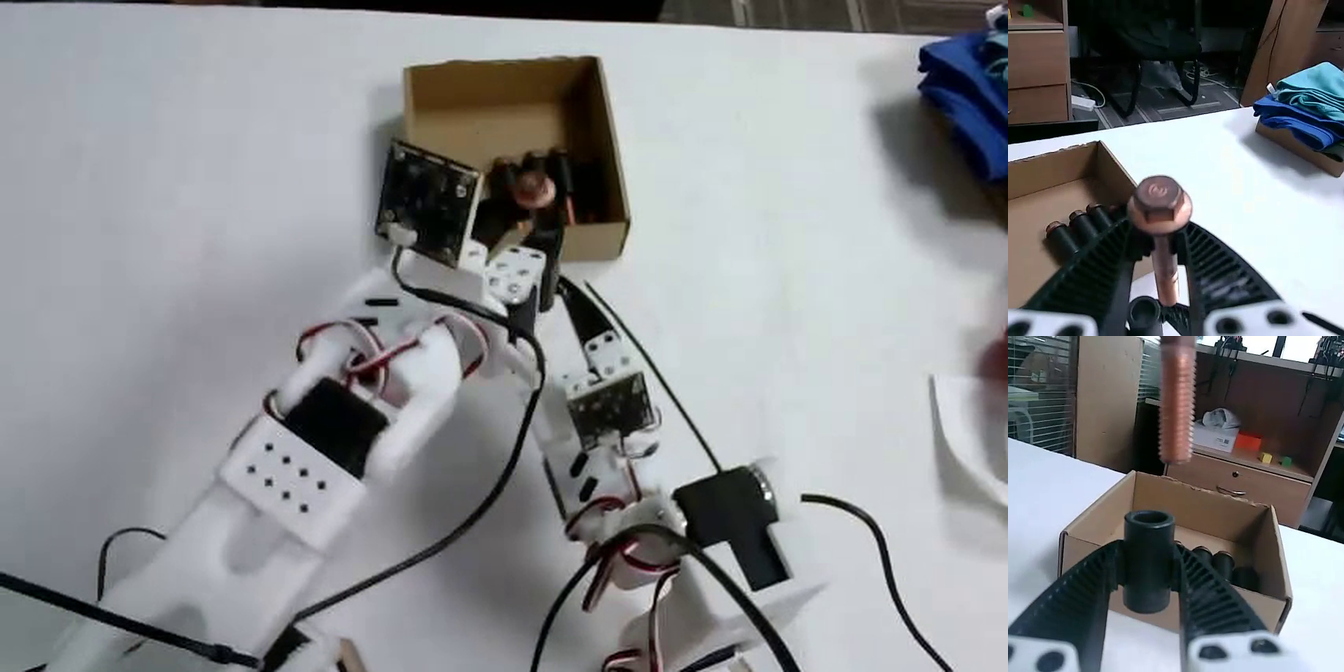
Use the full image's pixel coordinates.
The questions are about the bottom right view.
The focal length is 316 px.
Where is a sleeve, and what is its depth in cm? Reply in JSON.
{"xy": [1149, 547], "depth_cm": 11.9}
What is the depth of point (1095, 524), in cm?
25.6
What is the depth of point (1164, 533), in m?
0.119
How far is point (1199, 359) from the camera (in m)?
1.077
